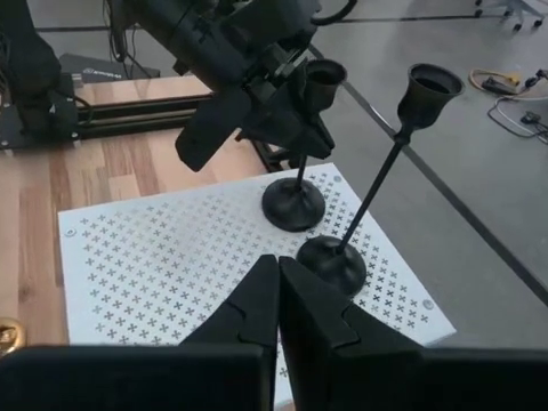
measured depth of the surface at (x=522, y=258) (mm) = 1844
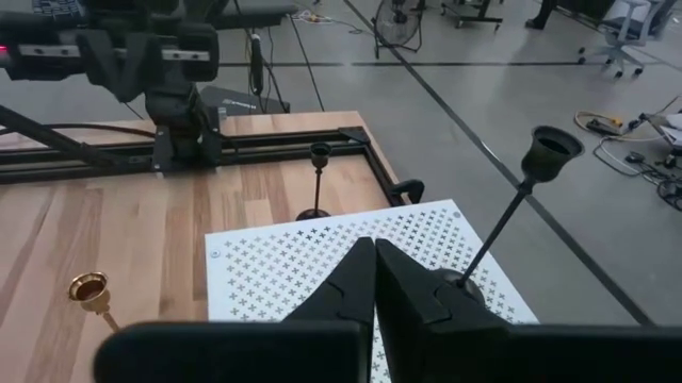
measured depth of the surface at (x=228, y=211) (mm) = 613
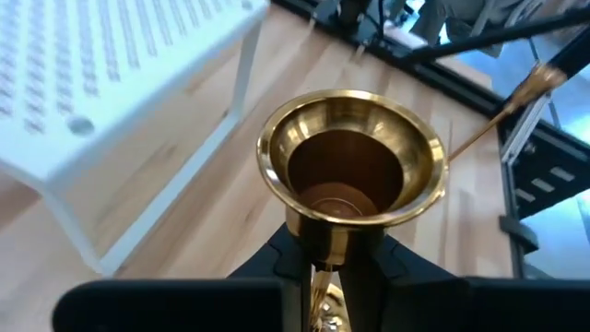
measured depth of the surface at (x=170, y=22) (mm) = 209
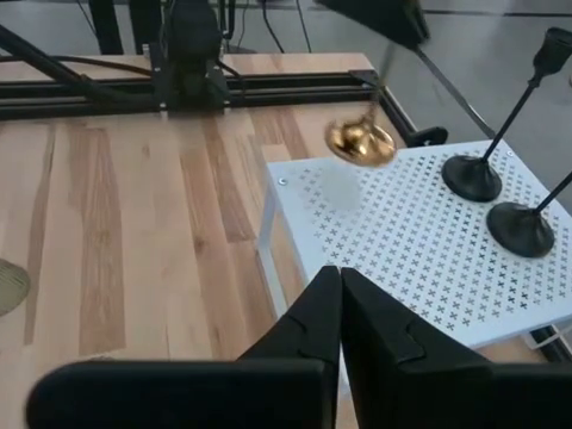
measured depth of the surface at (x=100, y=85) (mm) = 633
